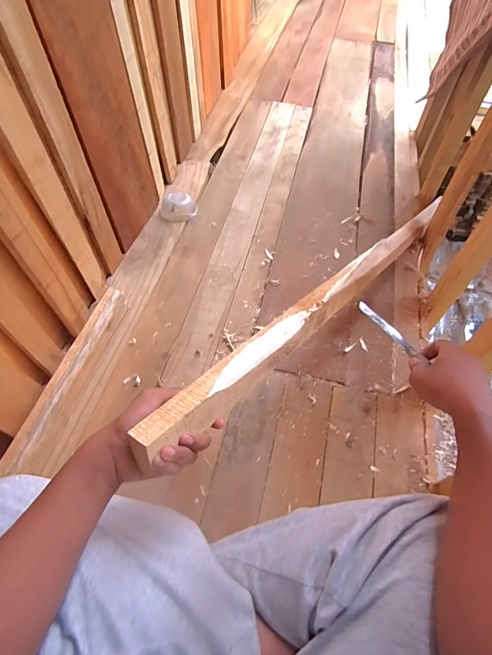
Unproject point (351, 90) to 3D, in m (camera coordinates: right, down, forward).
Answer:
(0.401, -0.902, 1.350)

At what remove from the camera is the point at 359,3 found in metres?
1.876

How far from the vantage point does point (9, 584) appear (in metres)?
0.316

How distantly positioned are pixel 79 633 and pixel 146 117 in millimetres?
933

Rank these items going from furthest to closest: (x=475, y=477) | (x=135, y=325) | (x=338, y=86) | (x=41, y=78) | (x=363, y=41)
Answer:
1. (x=363, y=41)
2. (x=338, y=86)
3. (x=135, y=325)
4. (x=41, y=78)
5. (x=475, y=477)

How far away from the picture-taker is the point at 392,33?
1.691m

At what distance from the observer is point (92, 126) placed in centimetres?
66.0

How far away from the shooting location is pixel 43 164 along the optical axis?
0.551m

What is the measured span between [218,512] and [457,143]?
3.217ft

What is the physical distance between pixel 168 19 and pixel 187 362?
82.3 centimetres

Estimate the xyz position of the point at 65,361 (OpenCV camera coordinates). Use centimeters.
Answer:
(-32.9, 6.3, 64.9)

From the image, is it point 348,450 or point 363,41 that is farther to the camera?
point 363,41

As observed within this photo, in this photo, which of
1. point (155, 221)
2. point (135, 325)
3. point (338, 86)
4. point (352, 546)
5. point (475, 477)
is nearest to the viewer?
point (475, 477)

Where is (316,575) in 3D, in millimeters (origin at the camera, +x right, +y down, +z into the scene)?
(77, 271, 388)

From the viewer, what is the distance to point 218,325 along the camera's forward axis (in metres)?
0.760

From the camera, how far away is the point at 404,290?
80.9cm

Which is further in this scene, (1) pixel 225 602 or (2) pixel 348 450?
(2) pixel 348 450

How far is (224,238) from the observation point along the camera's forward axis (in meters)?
0.907

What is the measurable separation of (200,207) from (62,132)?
1.359 ft

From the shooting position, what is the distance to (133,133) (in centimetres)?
78.5

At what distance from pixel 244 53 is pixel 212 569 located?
1.810 m

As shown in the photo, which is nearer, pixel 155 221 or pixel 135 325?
pixel 135 325

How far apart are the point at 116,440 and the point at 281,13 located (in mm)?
2221
